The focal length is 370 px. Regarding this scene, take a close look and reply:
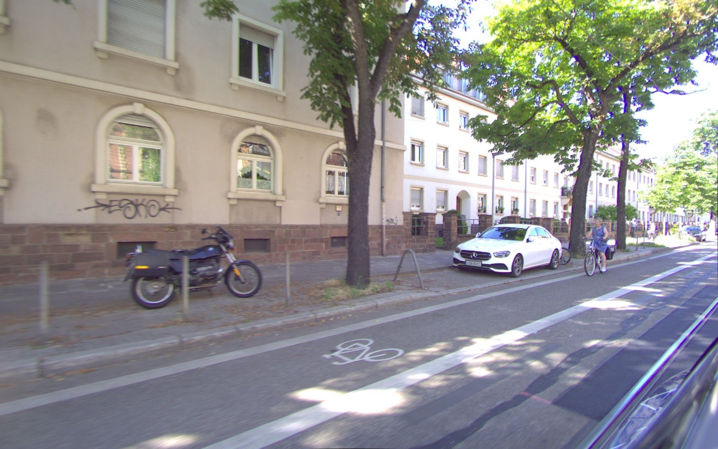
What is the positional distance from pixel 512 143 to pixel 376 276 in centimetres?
1202

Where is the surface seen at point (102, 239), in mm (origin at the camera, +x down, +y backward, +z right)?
(412, -8134, -5519)

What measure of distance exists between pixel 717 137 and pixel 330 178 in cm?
5146

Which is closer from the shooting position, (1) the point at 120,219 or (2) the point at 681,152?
(1) the point at 120,219

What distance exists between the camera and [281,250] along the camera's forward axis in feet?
36.2

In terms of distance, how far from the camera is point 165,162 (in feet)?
29.5

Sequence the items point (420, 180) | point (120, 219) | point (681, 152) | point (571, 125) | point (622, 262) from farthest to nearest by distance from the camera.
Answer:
point (681, 152) → point (420, 180) → point (571, 125) → point (622, 262) → point (120, 219)

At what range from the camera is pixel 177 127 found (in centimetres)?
919

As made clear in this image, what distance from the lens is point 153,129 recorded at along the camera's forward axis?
9.17m

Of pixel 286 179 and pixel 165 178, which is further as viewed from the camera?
pixel 286 179

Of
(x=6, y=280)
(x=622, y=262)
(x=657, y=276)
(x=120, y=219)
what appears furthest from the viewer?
(x=622, y=262)

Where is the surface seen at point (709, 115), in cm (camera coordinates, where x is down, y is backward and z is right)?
(-1143, -4215, 4031)

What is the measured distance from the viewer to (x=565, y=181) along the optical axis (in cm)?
3994

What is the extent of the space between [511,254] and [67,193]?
10.7m

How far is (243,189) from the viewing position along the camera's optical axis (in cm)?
1049

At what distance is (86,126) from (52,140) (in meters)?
0.66

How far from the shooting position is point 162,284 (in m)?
5.87

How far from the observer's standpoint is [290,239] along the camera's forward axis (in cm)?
1123

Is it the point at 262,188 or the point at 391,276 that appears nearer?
the point at 391,276

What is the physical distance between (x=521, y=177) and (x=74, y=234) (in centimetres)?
3340

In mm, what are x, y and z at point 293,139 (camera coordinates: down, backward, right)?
(-2376, -11322, -1858)

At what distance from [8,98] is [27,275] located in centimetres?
334

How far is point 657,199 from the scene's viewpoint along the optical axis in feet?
90.5
